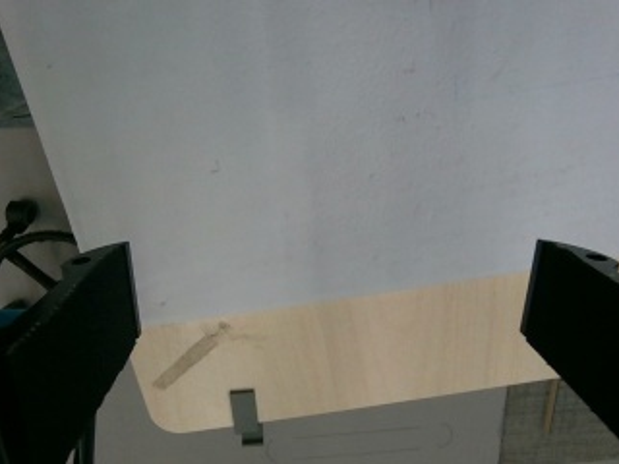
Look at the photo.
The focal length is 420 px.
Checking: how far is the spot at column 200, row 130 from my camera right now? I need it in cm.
24.9 cm from the camera.
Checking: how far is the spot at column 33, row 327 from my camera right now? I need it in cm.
6.0 cm from the camera.
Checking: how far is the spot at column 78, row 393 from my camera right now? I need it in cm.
7.1 cm from the camera.
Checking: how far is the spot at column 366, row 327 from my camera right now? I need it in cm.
32.8 cm from the camera.
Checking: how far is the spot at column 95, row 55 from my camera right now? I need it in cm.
23.0 cm from the camera.
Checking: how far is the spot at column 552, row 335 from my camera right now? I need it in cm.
9.3 cm from the camera.
